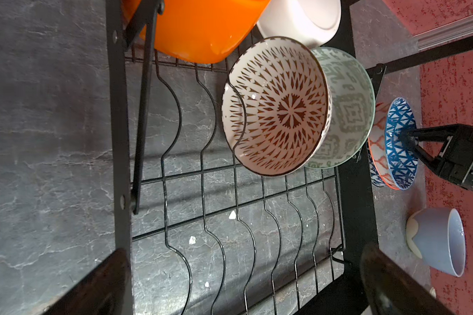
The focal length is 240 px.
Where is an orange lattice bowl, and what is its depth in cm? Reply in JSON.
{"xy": [380, 135], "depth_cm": 29.0}
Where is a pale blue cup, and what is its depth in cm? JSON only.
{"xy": [437, 240], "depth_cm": 44.5}
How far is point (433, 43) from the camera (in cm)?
70.3
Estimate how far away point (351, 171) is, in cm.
31.6
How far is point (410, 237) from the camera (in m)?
0.490
